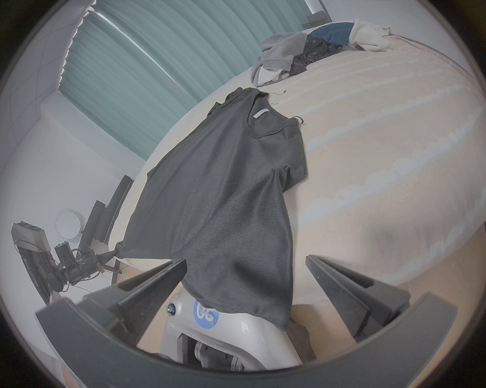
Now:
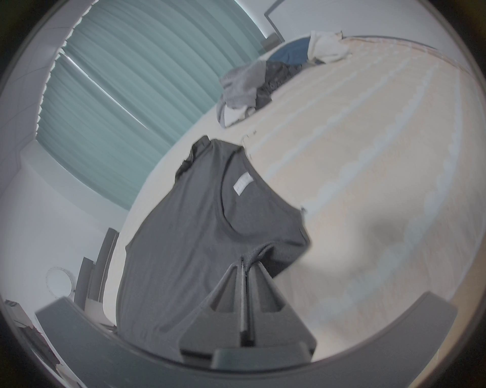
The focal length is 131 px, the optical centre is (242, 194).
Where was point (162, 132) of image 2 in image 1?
[191, 88]
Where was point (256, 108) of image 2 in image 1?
[290, 74]
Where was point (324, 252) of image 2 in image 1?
[324, 169]
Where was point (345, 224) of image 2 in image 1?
[343, 153]
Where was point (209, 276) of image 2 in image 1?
[223, 188]
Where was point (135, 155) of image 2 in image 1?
[160, 108]
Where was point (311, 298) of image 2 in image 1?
[308, 201]
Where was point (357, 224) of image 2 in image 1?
[353, 154]
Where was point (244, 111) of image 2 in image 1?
[278, 73]
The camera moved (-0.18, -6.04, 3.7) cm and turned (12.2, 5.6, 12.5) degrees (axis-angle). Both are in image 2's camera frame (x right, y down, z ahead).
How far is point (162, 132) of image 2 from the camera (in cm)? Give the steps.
Match in image 1: (191, 88)
Lens distortion: too large to triangulate
Estimated depth ~ 134.8 cm
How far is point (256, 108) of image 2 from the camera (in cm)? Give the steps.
Match in image 1: (290, 74)
Lens distortion: too large to triangulate
Estimated depth ~ 32.0 cm
